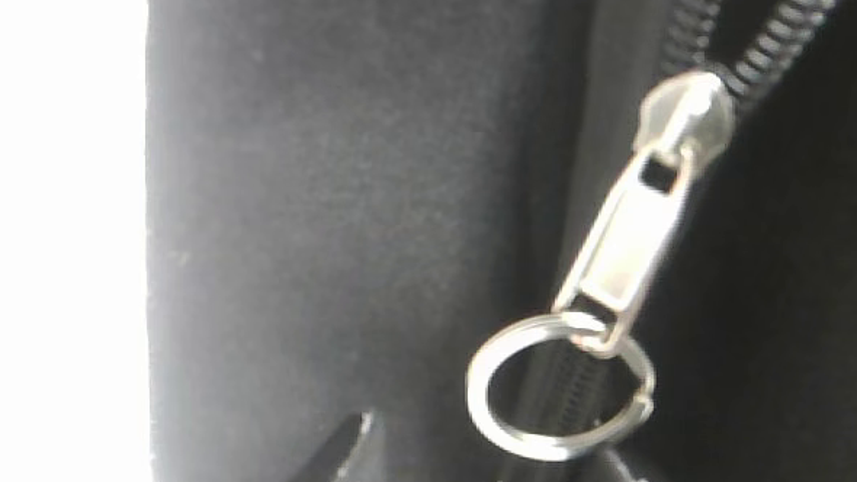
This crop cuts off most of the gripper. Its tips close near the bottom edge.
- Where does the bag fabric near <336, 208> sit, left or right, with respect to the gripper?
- I'm going with left.
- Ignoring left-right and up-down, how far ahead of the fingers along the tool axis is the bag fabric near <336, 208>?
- Looks like 11 mm.
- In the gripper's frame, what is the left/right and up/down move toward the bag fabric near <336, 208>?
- Move the gripper 24 mm left and 42 mm up.
